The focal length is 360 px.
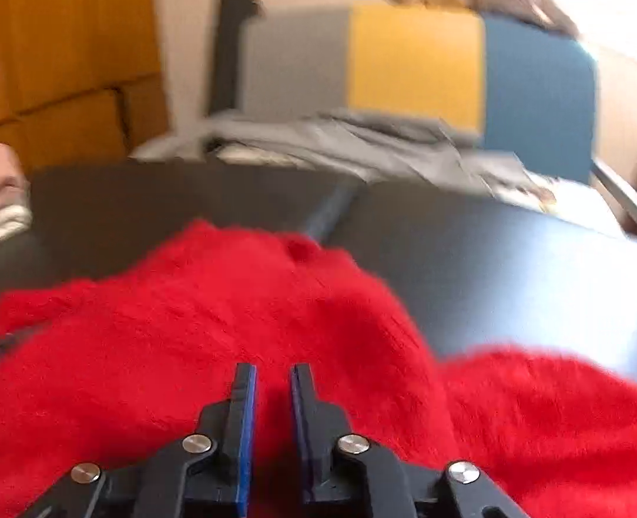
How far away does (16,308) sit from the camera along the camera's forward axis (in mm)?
191

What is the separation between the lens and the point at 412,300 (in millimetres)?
307

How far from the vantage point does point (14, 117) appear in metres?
0.771

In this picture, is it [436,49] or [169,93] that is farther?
[169,93]

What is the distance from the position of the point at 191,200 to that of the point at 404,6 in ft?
2.864

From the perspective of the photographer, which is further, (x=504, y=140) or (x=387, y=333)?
(x=504, y=140)

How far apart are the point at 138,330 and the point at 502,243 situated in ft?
1.288

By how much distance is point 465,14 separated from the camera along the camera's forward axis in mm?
803

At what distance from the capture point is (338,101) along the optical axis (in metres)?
1.001

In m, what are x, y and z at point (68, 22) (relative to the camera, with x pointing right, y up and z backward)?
(-0.839, 0.871, -0.844)

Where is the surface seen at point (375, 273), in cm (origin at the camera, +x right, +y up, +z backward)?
(5.4, -1.3, -34.3)

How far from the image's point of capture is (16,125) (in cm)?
78.4

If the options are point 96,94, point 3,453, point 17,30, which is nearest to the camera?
point 3,453

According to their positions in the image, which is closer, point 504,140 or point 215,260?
point 215,260

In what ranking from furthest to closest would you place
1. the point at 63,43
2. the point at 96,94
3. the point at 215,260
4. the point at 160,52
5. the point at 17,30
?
1. the point at 160,52
2. the point at 96,94
3. the point at 63,43
4. the point at 17,30
5. the point at 215,260

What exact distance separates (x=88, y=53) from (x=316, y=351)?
1418 millimetres

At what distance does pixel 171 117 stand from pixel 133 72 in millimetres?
331

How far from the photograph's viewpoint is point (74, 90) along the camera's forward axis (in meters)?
0.971

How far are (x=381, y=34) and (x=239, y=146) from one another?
54.1 centimetres

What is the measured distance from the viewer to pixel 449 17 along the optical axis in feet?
2.693

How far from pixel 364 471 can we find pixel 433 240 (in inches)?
13.99

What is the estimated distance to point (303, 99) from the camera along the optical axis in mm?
1037

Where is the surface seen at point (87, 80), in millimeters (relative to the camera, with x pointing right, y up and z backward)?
(-821, 678, -1013)
